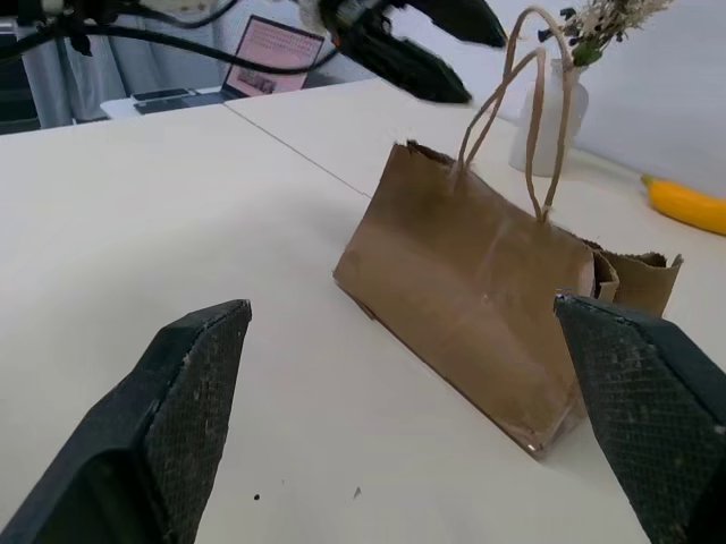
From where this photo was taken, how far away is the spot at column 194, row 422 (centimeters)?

7 centimeters

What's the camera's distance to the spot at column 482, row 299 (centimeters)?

29 centimeters

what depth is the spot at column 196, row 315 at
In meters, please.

0.08 meters

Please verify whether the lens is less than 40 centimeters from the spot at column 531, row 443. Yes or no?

Yes

